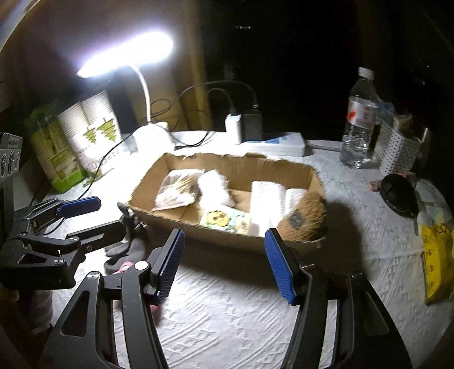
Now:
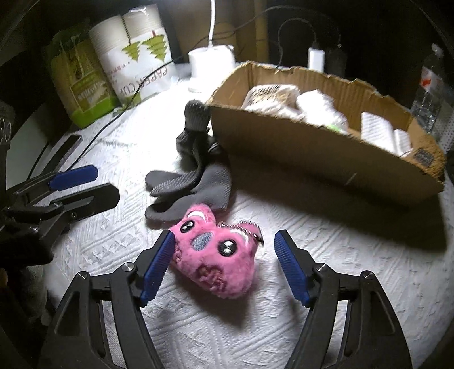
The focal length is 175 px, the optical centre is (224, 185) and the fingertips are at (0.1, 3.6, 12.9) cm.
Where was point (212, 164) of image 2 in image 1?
[135, 238]
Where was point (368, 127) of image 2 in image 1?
[257, 194]
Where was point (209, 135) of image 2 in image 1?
[135, 219]
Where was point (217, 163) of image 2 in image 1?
[137, 238]
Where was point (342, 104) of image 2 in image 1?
[239, 175]
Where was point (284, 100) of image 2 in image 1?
[186, 184]
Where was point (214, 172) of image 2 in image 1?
[136, 243]
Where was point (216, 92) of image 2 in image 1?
[135, 191]
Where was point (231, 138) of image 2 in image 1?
[148, 222]
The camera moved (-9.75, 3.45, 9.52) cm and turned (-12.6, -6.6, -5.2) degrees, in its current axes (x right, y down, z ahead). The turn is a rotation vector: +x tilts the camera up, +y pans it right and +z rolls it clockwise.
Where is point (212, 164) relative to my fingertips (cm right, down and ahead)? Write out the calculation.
Same point in image 1: (135, 238)
Lens distortion: too large to triangulate
Depth: about 15.5 cm
Right of the camera = (x - centre x) * depth / focal length = (212 - 224) * 15.5 / 175 = -1.1 cm
Down from the camera = (y - centre y) * depth / focal length = (164 - 185) * 15.5 / 175 = -1.9 cm
Offset = (right, down, depth) - fingertips = (-1.1, -1.9, 15.5) - (0.1, 3.6, 12.9) = (-1.2, -5.5, 2.6) cm
Between the fingers? no
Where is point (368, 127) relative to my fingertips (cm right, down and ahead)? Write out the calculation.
Same point in image 1: (257, 194)
Lens distortion: too large to triangulate
Depth: about 15.3 cm
Right of the camera: about 17.9 cm
Down from the camera: about -7.2 cm
Offset = (right, down, depth) - fingertips = (17.9, -7.2, 15.3) - (0.1, 3.6, 12.9) = (17.8, -10.8, 2.4) cm
Between the fingers? no
